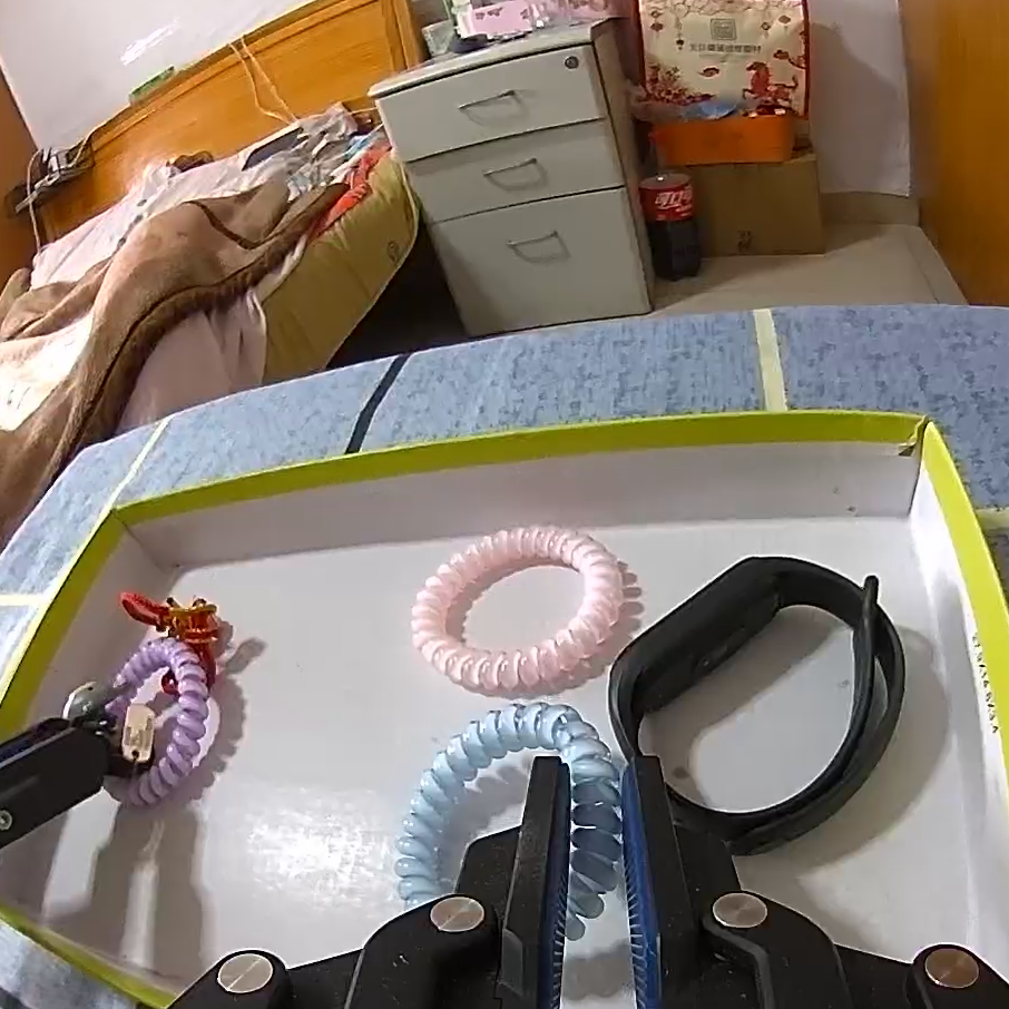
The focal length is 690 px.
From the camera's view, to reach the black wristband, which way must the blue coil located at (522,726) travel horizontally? right
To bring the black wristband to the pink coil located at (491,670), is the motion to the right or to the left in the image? left
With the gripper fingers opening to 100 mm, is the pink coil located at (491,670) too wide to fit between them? no
